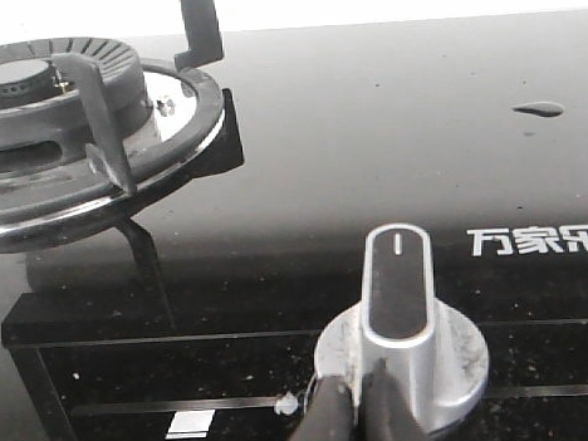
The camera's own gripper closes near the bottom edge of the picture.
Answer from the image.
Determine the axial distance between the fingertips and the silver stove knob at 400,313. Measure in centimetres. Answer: 2 centimetres.
